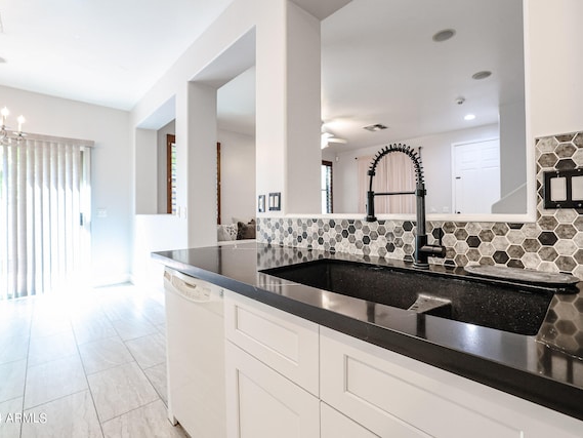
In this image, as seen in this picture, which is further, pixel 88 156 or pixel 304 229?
pixel 88 156

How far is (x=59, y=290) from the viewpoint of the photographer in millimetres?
4157

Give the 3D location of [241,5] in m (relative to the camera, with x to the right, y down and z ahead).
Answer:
(-0.36, -1.56, 2.10)

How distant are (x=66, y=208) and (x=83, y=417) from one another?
3539mm

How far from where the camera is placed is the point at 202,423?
1290 millimetres

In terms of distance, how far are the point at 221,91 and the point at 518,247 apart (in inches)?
151

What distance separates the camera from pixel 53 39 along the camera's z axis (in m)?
2.77

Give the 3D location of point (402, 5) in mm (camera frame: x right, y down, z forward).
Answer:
(876, -1678, 2212)

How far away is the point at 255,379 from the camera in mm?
925

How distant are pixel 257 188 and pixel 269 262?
2.65 ft

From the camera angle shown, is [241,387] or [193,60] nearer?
[241,387]

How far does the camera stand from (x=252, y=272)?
1.04 meters

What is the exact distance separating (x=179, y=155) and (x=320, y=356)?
276 cm

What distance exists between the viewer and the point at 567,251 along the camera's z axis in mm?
791

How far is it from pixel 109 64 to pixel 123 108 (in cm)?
153

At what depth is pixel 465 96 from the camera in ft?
13.1

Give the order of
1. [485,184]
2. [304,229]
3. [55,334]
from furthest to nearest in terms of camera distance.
[485,184], [55,334], [304,229]

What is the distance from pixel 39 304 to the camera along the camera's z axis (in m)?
3.68

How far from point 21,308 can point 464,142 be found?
7491 mm

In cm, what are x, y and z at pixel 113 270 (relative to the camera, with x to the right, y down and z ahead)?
(-282, 81, 462)

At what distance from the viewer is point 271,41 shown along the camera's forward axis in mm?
1799

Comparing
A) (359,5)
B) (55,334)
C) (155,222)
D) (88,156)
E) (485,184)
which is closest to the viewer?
(359,5)

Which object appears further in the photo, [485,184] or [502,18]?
[485,184]
